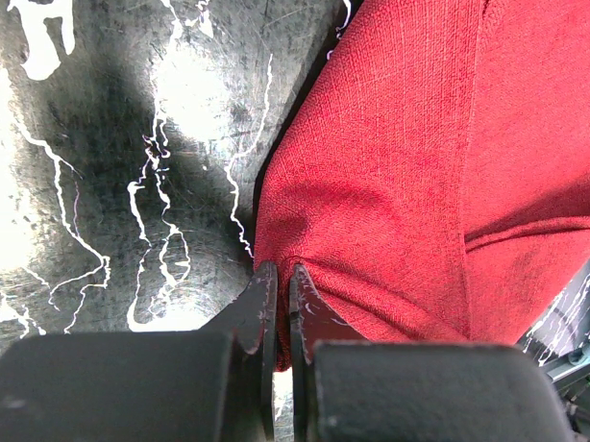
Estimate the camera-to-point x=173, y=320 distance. Point x=173, y=320 sits about 156 mm away.
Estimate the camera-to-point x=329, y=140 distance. Point x=329, y=140 sits about 142 mm away.
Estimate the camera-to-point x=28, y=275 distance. Point x=28, y=275 sits about 120 mm away.
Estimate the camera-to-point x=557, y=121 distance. Point x=557, y=121 sits about 214 mm away.
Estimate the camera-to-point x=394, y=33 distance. Point x=394, y=33 sits about 133 mm away.
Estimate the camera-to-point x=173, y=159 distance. Point x=173, y=159 sits about 125 mm away.
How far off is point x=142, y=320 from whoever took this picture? Looks like 149 mm.
